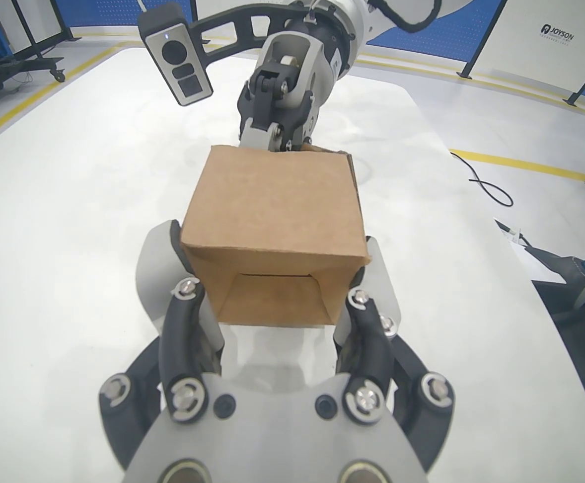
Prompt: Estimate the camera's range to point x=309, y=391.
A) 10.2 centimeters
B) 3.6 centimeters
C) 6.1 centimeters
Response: C)

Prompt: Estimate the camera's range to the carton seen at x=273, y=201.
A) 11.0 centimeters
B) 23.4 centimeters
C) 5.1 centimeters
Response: A)

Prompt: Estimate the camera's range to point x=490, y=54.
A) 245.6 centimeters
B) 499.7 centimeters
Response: A)

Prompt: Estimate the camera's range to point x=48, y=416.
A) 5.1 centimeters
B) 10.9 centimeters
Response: B)

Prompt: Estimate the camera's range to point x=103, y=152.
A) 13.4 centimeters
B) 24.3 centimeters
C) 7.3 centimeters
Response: B)

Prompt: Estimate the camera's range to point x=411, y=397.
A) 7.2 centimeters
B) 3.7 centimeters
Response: A)

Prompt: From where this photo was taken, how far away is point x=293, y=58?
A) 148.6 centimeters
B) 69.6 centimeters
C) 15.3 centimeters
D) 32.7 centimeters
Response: C)

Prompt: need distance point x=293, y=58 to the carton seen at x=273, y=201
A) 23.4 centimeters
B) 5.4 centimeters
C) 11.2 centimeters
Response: C)

